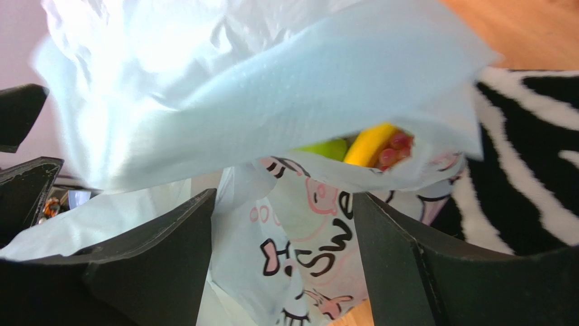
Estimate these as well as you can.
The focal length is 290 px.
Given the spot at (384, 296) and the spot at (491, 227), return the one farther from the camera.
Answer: spot at (491, 227)
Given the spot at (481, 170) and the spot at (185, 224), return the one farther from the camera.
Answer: spot at (481, 170)
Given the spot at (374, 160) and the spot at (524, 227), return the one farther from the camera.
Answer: spot at (374, 160)
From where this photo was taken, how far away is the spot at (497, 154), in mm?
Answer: 264
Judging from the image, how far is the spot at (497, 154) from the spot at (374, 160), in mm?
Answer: 113
